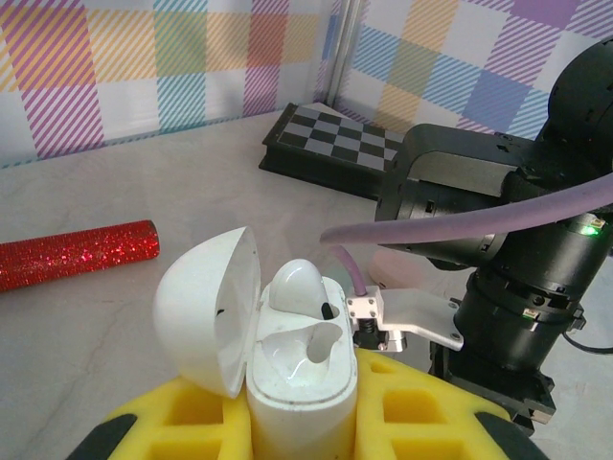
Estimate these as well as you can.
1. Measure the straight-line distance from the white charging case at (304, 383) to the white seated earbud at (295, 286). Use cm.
2.5
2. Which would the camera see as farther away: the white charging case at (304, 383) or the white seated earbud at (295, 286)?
white seated earbud
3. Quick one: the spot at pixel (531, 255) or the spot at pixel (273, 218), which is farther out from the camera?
spot at pixel (273, 218)
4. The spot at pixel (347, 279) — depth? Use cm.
41.4
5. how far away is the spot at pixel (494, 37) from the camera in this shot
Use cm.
63.5
